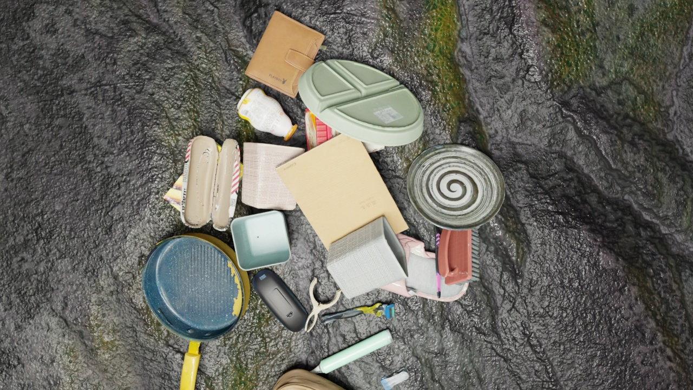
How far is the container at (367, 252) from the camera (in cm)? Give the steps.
Edge pixels: (333, 278), (399, 242)
True size ≈ 12.9 cm
Size in the image = √((399 - 333)² + (278 - 242)²) = 75 px
Focal length ≈ 500 px
Distance from the camera = focal length × true size / size in the image = 500 × 12.9 / 75 = 86.0 cm
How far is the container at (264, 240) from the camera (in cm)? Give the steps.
Edge pixels: (234, 246), (288, 234)
True size ≈ 9.8 cm
Size in the image = √((288 - 234)² + (246 - 234)²) = 55 px
Distance from the camera = focal length × true size / size in the image = 500 × 9.8 / 55 = 89.1 cm
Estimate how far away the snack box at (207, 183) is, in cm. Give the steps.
Edge pixels: (201, 135), (201, 227)
True size ≈ 16.9 cm
Size in the image = 227 - 135 = 92 px
Distance from the camera = focal length × true size / size in the image = 500 × 16.9 / 92 = 91.8 cm
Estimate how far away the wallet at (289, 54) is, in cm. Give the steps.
Edge pixels: (300, 23), (269, 87)
True size ≈ 13.2 cm
Size in the image = √((300 - 269)² + (87 - 23)²) = 71 px
Distance from the camera = focal length × true size / size in the image = 500 × 13.2 / 71 = 93.0 cm
